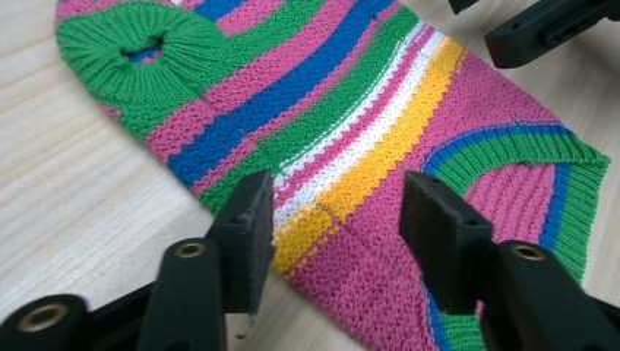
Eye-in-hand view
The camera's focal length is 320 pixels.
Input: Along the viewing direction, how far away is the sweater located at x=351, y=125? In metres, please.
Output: It's about 0.151 metres away.
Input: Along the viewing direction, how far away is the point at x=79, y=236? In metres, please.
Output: It's about 0.114 metres away.
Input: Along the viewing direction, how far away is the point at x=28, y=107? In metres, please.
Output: It's about 0.128 metres away.
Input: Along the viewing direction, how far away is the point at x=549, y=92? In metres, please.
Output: It's about 0.196 metres away.
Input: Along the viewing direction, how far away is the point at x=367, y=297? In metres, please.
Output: It's about 0.121 metres away.
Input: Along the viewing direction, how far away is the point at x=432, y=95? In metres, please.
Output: It's about 0.167 metres away.
